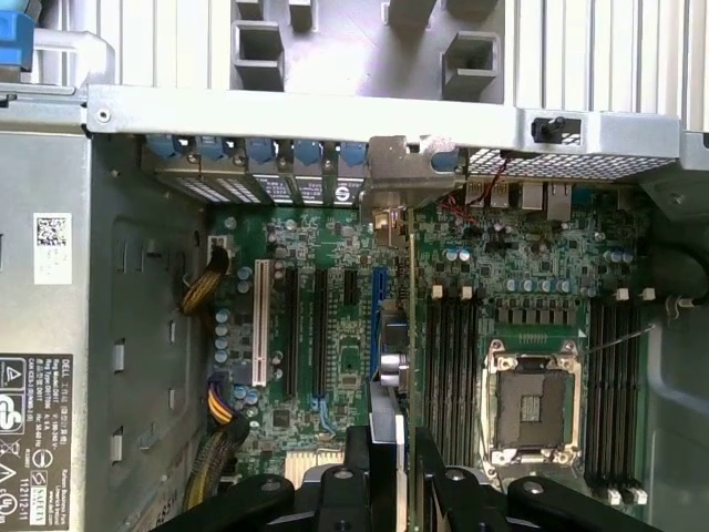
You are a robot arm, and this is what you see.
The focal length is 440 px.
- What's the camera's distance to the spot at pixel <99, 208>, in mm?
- About 163 millimeters from the camera.
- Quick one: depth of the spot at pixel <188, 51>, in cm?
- I'd say 32.4 centimeters.
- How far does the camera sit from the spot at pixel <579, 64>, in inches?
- Close to 13.8 inches.
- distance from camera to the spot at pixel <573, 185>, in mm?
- Its depth is about 298 millimeters.
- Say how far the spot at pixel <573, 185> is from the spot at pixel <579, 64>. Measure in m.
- My estimate is 0.124 meters.
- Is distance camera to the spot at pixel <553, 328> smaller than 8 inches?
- Nope.
